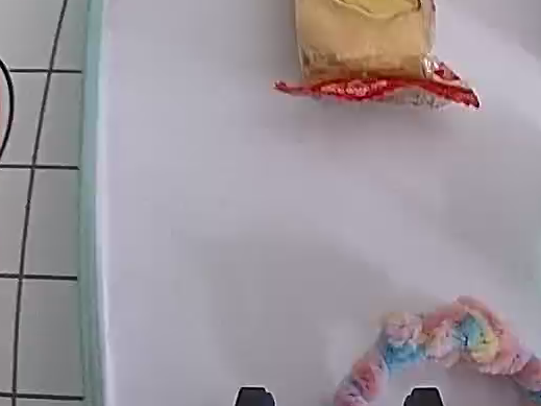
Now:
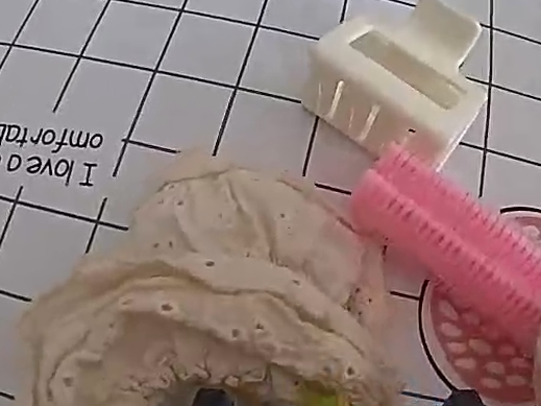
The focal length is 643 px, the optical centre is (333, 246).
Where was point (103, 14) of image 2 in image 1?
out of view
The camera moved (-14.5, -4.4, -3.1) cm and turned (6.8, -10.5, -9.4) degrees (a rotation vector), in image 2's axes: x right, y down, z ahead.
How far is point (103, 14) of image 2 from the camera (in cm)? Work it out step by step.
Match in image 1: out of view, so can't triangulate
Estimated depth ≈ 21.7 cm
